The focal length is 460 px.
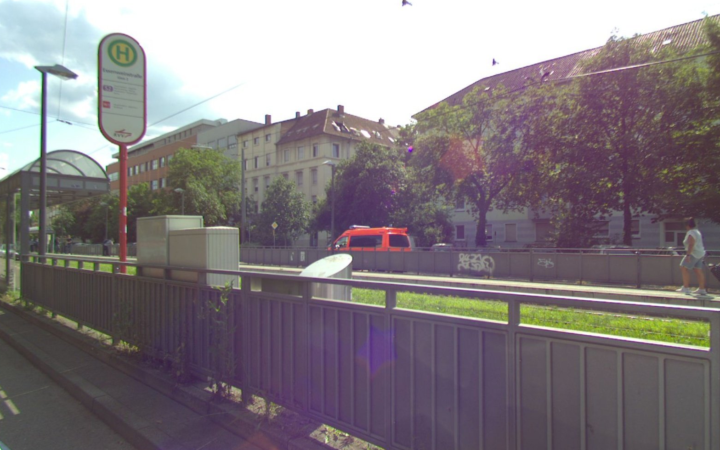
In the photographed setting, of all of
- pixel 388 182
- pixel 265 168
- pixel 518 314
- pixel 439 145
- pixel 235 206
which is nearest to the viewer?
pixel 518 314

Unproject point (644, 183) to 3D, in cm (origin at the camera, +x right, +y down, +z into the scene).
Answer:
(1311, -187, 2086)

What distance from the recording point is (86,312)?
237 inches

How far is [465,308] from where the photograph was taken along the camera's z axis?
998 centimetres

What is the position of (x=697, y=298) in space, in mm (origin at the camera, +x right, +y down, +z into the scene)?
(6508, 1378, 8676)

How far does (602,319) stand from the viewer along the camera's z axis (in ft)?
27.3

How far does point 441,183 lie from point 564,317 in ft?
75.6

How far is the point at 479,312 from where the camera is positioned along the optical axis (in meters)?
9.08

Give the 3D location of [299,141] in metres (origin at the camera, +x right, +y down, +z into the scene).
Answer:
(-8.32, -11.19, 63.54)

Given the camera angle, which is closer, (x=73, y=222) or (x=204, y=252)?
(x=204, y=252)

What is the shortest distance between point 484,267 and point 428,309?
5.76 m

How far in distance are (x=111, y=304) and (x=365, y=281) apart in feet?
33.2

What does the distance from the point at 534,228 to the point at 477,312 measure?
33152mm

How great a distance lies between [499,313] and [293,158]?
188 feet

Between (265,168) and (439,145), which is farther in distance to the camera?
(265,168)

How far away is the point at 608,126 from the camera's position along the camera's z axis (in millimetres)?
23965

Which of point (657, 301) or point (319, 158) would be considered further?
point (319, 158)

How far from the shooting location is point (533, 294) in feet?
36.0

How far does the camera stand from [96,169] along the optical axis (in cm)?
1042

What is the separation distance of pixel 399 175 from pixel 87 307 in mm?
28915

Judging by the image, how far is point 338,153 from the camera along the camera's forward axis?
61.9 m

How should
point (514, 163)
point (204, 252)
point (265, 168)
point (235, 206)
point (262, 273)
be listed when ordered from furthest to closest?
point (265, 168) > point (235, 206) > point (514, 163) > point (204, 252) > point (262, 273)

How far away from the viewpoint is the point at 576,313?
900 centimetres
